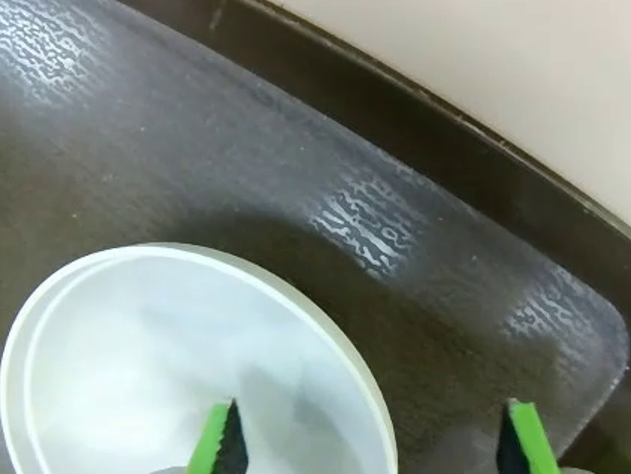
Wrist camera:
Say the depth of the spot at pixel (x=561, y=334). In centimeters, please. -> about 15.4 centimeters
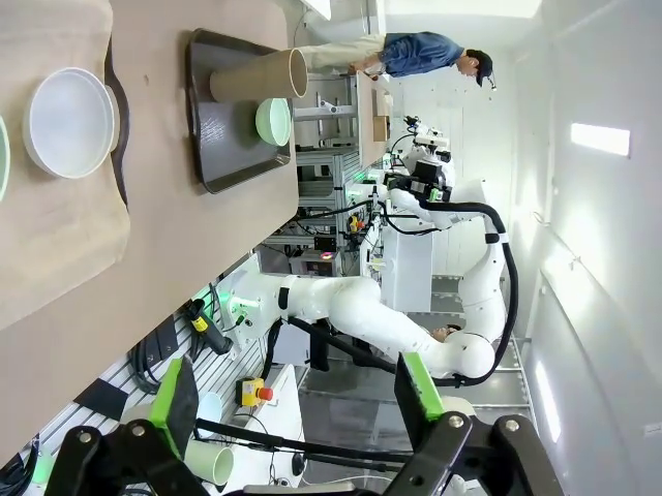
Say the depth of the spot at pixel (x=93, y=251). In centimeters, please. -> about 38.0 centimeters
